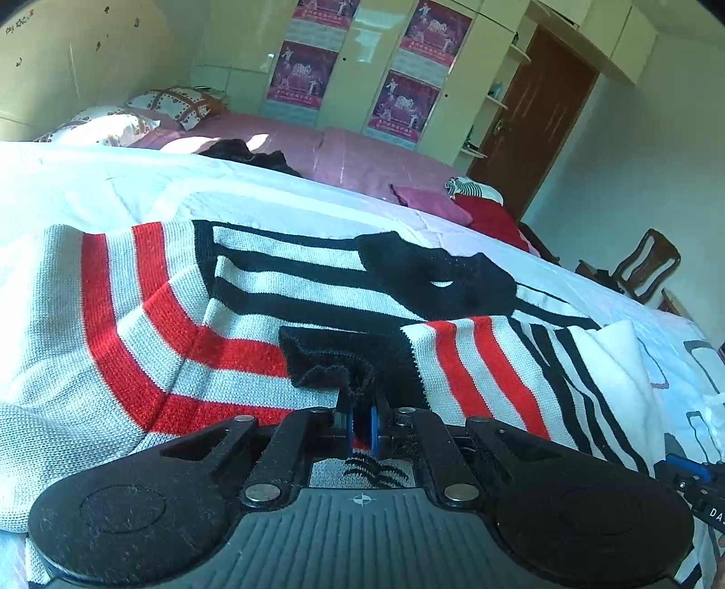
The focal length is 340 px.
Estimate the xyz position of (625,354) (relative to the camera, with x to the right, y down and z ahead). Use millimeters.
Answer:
(244, 37, 247)

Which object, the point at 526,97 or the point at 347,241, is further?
the point at 526,97

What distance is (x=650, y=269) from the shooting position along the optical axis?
5.820 ft

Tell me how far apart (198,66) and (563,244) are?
11.024 feet

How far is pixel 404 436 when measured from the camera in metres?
0.09

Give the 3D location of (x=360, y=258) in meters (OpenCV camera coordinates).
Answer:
(-0.002, -0.039, 0.233)

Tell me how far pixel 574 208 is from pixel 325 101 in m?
2.37

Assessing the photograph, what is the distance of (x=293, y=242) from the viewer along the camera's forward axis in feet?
0.72

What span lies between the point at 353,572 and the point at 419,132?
2585mm

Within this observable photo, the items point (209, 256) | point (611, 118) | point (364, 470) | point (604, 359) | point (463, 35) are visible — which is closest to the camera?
point (364, 470)

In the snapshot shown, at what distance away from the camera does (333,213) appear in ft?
0.88

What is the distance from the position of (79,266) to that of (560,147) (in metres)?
3.72

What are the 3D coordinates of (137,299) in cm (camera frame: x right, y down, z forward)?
(-10.9, -0.7, 14.0)

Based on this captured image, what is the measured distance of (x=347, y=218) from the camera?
0.27 metres

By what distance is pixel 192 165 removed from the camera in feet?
0.87

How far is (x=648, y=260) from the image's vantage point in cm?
179.3

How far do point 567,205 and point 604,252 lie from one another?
2.303 ft

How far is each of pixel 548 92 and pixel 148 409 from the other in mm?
3537

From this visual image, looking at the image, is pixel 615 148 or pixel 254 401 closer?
pixel 254 401

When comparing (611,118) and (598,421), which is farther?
(611,118)

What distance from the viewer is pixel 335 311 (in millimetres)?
187

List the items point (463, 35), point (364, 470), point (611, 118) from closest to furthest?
1. point (364, 470)
2. point (463, 35)
3. point (611, 118)

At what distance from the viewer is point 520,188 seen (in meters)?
3.00
